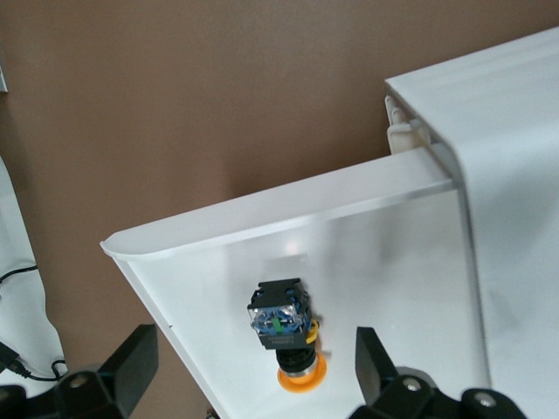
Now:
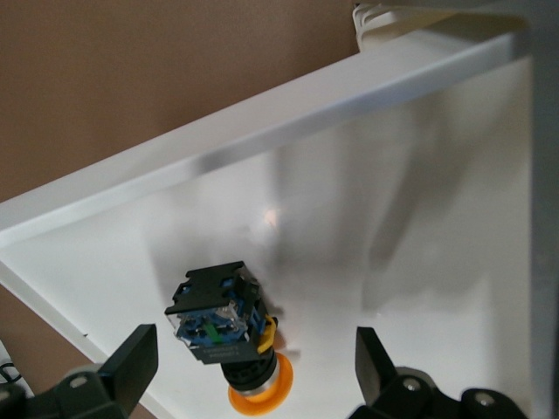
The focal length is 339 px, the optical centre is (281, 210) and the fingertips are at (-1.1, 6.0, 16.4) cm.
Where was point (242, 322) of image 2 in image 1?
[299, 318]
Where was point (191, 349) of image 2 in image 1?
[259, 336]
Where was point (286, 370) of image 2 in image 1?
[321, 364]
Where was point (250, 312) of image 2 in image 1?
[303, 313]
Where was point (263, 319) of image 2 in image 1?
[310, 321]
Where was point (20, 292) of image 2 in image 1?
[140, 294]
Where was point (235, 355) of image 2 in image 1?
[290, 343]
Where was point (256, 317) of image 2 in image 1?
[306, 318]
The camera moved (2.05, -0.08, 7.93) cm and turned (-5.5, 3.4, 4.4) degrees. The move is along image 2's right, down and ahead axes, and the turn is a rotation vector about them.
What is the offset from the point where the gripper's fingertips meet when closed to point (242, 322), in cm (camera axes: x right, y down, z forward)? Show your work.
Match in image 1: (299, 318)
Lens distortion: small
With the camera's turn undone = (299, 318) rotated by (5.5, -3.4, -4.4) degrees = (285, 282)
Parallax in x = 285 − 242 = 43 px
Pixels from centre = 285 − 281 = 4 px
Depth = (focal length × move right − pixels from centre × move ahead) / parallax = (339 × 2.05 − 4 × 7.93) / 43 = (694.95 − 31.72) / 43 = 663.23 / 43 = 15.4 cm
Right of the camera = (x − centre x) × depth / focal length = (242 − 281) × 15.4 / 339 = -1.8 cm
Down from the camera = (y − centre y) × depth / focal length = (322 − 210) × 15.4 / 339 = 5.1 cm
Offset = (right, down, depth) − fingertips = (-1.8, 5.1, 15.4) − (-1.1, 6.0, 16.4) = (-0.7, -0.9, -1.0) cm
Between the fingers? yes
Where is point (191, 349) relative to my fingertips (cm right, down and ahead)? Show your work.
Match in image 1: (259, 336)
Lens distortion: small
With the camera's turn undone = (259, 336) rotated by (5.5, -3.4, -4.4) degrees = (248, 303)
Parallax in x = 248 − 191 = 57 px
Pixels from centre = 248 − 281 = -33 px
Depth = (focal length × move right − pixels from centre × move ahead) / parallax = (339 × 2.05 − (-33) × 7.93) / 57 = (694.95 − (-261.69)) / 57 = 956.64 / 57 = 16.8 cm
Right of the camera = (x − centre x) × depth / focal length = (191 − 281) × 16.8 / 339 = -4.5 cm
Down from the camera = (y − centre y) × depth / focal length = (349 − 210) × 16.8 / 339 = 6.9 cm
Offset = (right, down, depth) − fingertips = (-4.5, 6.9, 16.8) − (-1.1, 6.0, 16.4) = (-3.4, 0.9, 0.4) cm
Between the fingers? maybe
